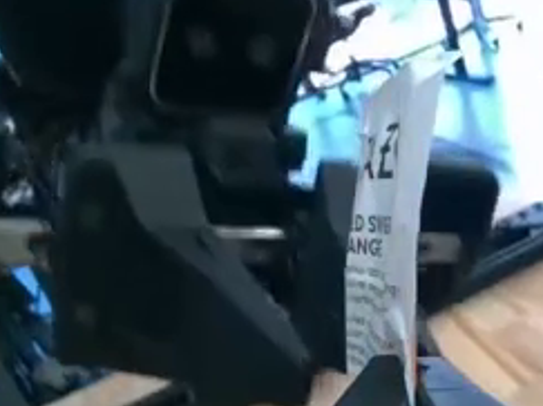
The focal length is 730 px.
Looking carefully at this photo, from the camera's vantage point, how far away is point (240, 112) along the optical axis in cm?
22.7

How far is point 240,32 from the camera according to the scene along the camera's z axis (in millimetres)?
212

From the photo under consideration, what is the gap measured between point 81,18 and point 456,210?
0.138m

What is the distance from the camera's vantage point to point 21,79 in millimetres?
255

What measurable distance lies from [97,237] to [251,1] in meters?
0.079

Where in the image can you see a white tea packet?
(392, 210)

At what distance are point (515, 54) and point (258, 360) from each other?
16.877 feet

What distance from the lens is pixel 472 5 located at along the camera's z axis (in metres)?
5.085

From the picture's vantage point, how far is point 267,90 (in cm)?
22.5

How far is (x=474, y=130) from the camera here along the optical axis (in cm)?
386.9

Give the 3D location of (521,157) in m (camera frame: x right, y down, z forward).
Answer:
(1.140, -0.209, 3.235)

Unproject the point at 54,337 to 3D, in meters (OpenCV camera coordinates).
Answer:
(-0.052, 0.033, 0.181)

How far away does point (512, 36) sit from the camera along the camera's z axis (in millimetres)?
5013

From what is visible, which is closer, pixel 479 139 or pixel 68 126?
pixel 68 126

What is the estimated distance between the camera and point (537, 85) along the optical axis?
4.193 m

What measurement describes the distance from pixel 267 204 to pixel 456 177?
6.2cm

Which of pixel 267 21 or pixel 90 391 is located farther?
pixel 90 391

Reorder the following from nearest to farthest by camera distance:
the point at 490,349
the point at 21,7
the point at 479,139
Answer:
the point at 21,7, the point at 490,349, the point at 479,139
